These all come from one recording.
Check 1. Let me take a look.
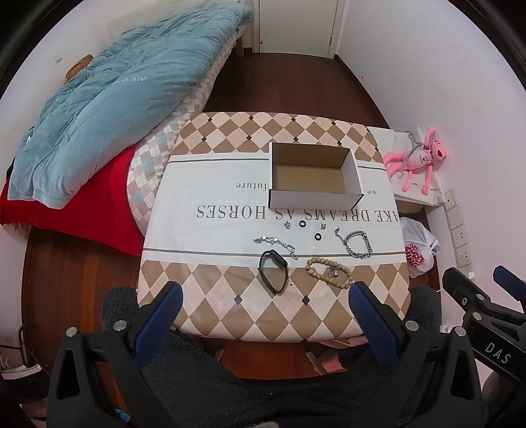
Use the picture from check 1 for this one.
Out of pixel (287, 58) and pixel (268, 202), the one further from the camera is pixel (287, 58).
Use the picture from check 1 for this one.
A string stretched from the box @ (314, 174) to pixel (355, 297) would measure 0.38 meters.
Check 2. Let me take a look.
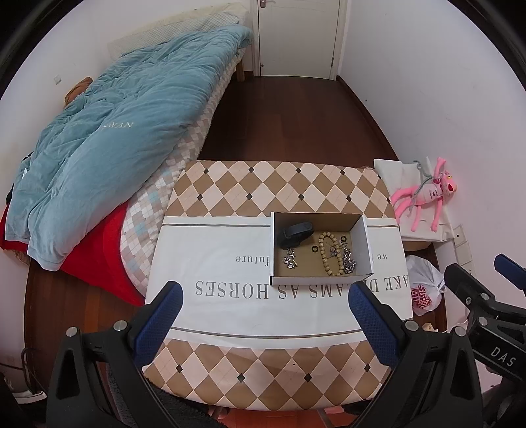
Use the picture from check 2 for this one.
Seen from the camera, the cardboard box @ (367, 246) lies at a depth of 0.33 meters.
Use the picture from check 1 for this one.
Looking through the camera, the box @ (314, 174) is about 0.44 meters away.
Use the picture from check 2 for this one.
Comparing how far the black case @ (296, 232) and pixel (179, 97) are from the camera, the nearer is the black case @ (296, 232).
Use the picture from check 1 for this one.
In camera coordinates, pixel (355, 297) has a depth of 0.10 meters.
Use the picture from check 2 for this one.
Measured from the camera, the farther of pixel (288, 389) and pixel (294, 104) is pixel (294, 104).
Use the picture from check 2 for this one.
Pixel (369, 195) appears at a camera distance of 0.47 meters.
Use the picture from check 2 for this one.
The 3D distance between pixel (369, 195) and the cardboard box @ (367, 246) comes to 0.20 meters.
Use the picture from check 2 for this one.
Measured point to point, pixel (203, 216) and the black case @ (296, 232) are 0.21 meters apart.
